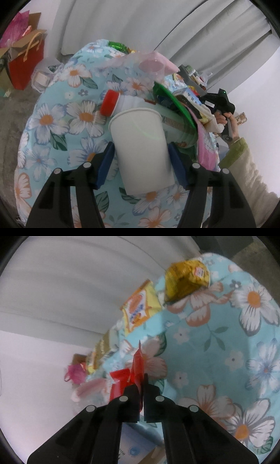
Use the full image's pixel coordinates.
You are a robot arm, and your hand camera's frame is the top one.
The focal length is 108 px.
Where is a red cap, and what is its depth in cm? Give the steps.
Position in the image: (110, 102)
Opposite edges: (104, 116), (114, 90)
Apparent size = √((114 − 104)² + (116 − 90)²) = 28 px
True size ≈ 4.0 cm
Depth = focal length × true size / apparent size = 108 × 4.0 / 28 = 15.4 cm
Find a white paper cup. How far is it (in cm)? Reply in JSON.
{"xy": [140, 144], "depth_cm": 10.1}
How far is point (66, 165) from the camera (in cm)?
10.2
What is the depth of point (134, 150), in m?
0.100
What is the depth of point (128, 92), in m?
0.217
